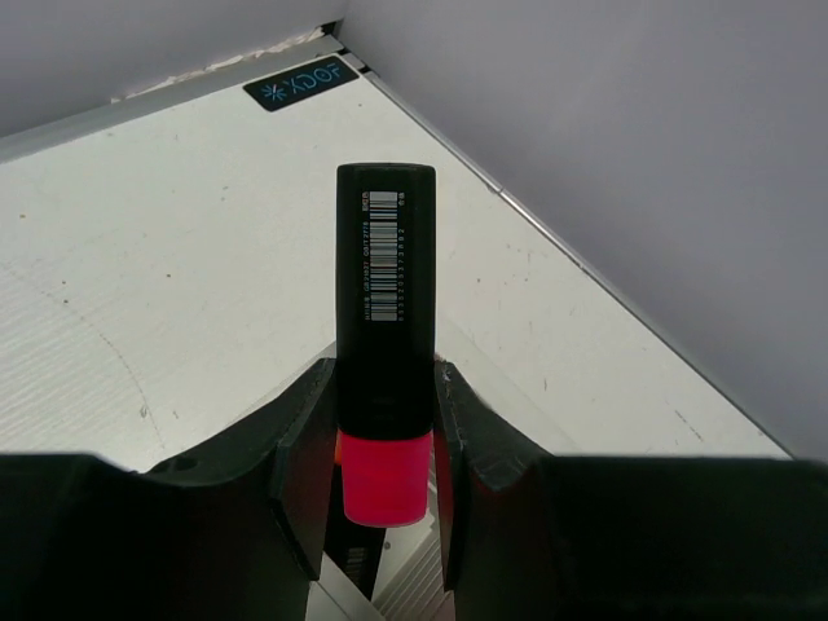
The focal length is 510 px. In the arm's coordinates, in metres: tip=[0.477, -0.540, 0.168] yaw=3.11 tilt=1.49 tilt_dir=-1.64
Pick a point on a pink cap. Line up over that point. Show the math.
Pink cap: at (386, 481)
Spot straight below the gripper: (385, 372)
Error right in the picture ≈ 0.004 m
Error up in the picture ≈ -0.029 m
Picture right, in the arm's axes = (cos(yaw), sin(yaw)) = (cos(3.11), sin(3.11)) = (-1.000, 0.032)
Picture up, in the arm's axes = (-sin(yaw), cos(yaw)) = (-0.032, -1.000)
Move = error right × picture right + error up × picture up = 0.004 × (-1.000, 0.032) + (-0.029) × (-0.032, -1.000) = (-0.003, 0.029) m
New position = tip + move = (0.477, -0.540) + (-0.003, 0.029) = (0.474, -0.511) m
Distance to move = √((-0.003)² + 0.029²) = 0.029 m
Already lined up (within 0.02 m)? 0.029 ≥ 0.02, so no
